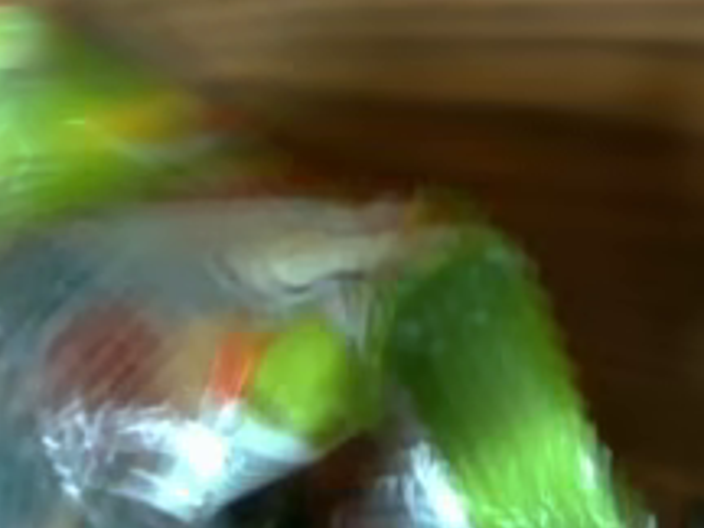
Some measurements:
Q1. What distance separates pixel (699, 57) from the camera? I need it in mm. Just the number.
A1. 95

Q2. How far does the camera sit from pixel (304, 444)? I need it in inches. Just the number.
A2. 4.0

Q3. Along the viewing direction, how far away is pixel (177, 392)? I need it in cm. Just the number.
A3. 11.2

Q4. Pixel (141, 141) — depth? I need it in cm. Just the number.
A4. 16.2

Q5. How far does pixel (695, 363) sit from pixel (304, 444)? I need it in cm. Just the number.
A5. 4.7

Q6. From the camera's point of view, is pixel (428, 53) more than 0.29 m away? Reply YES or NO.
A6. NO.

